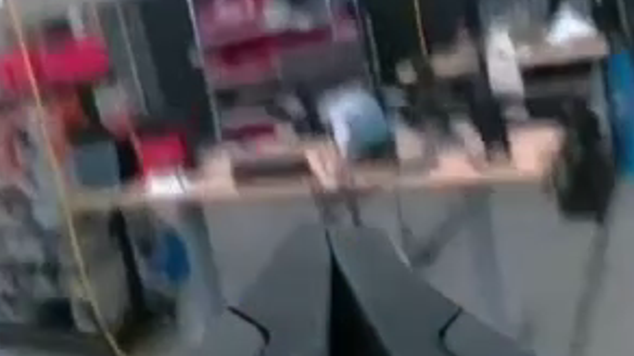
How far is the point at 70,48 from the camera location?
110.60 inches

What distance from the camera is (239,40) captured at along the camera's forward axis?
4857 mm

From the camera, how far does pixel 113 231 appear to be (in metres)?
3.028

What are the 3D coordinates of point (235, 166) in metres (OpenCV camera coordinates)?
(-0.296, -0.045, 2.506)

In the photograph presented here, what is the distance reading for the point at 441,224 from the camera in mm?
3541

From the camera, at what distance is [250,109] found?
4.950m

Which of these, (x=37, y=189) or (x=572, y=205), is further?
(x=37, y=189)

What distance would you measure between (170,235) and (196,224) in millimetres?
599

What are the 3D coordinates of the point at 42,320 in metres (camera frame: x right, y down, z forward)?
(-1.286, 0.663, 3.223)

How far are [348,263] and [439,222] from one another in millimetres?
3529

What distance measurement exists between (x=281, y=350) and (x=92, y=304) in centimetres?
304.1

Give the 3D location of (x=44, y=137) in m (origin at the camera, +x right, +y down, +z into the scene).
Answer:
(-1.092, -0.160, 2.728)

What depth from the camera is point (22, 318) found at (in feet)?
10.733

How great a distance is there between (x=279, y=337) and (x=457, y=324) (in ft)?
0.060

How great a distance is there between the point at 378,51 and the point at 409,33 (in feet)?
0.788

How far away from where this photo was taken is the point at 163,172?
2.685 m

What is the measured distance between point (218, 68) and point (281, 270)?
4918 millimetres

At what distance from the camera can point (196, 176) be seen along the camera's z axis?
2.550m

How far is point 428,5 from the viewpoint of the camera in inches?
176.95
